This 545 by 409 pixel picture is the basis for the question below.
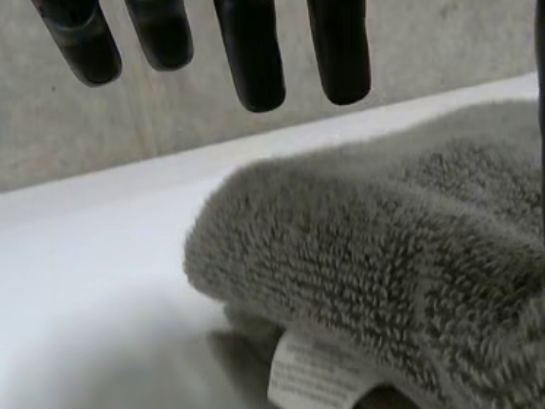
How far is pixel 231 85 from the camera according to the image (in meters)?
0.658

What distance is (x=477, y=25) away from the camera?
78.2 centimetres

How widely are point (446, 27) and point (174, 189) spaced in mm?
464

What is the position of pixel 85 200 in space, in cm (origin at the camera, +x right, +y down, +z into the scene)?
(-15.8, -0.2, 51.2)

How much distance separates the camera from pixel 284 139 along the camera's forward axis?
2.117ft

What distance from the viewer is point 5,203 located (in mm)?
544

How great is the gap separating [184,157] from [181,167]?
0.140 ft

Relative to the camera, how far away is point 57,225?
451 mm

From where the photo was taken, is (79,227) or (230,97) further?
(230,97)

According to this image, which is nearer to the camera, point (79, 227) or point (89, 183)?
point (79, 227)

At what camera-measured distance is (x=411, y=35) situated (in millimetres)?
741

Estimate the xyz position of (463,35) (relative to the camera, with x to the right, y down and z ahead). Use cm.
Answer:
(26.4, -23.3, 77.6)

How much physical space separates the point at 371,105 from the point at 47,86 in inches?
14.76

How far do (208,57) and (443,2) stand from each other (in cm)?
33.3

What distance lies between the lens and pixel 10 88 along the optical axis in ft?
1.884

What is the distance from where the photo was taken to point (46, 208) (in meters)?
0.505

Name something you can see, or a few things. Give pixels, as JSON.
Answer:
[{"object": "white label", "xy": [310, 383]}, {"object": "towel", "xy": [427, 257]}]
